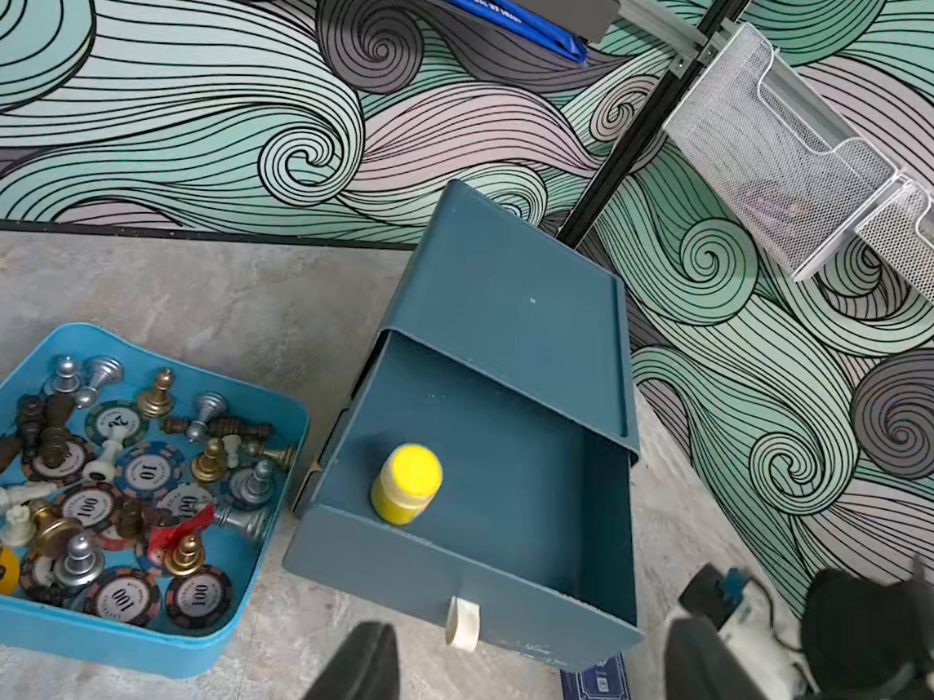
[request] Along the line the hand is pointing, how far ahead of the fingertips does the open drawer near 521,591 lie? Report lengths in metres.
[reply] The open drawer near 521,591 lies ahead of the gripper tips, along the gripper axis, by 0.126m.
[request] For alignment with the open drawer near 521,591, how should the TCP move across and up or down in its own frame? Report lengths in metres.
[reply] Aligning the claw with the open drawer near 521,591 in gripper coordinates takes 0.005m to the left and 0.139m down.
